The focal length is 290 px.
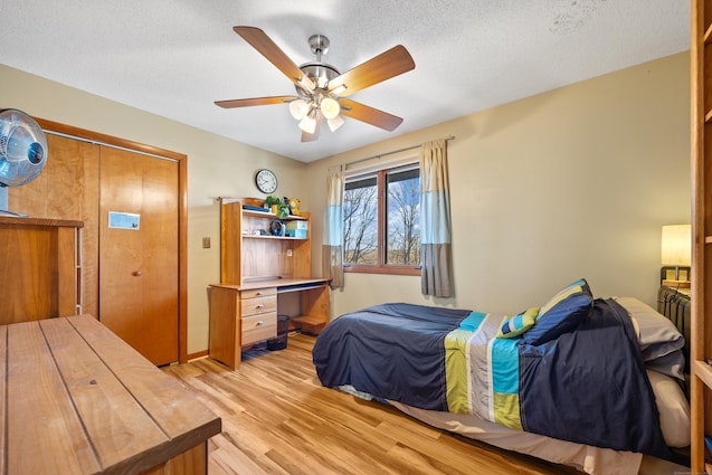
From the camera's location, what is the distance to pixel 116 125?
2.55 metres

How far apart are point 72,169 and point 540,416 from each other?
3680 millimetres

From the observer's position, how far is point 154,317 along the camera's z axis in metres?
2.77

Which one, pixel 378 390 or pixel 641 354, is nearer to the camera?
pixel 641 354

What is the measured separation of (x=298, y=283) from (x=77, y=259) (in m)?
2.12

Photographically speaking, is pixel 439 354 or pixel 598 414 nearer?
pixel 598 414

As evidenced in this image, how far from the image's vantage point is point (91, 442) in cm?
53

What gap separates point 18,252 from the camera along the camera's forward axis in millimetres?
1322

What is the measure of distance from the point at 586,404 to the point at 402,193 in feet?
8.14

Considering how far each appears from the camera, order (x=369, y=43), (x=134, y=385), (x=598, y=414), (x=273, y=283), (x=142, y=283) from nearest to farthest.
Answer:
(x=134, y=385) < (x=598, y=414) < (x=369, y=43) < (x=142, y=283) < (x=273, y=283)

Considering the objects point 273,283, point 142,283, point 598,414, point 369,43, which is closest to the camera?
point 598,414

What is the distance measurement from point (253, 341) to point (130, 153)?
2125 millimetres

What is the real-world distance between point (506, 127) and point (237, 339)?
3226mm

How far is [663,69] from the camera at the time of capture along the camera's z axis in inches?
79.2

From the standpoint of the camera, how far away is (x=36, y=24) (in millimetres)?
1671

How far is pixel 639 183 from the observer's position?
209cm

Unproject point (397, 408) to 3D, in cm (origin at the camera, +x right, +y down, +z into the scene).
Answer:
(30, 126, 212)

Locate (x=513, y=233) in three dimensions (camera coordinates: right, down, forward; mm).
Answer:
(1423, -41, 2591)

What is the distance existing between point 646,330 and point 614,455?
0.62m

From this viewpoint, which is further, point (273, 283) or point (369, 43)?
point (273, 283)

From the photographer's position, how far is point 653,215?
204 centimetres

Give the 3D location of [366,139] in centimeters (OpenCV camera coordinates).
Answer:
(12, -117, 341)

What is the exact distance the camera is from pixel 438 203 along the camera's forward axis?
9.61ft
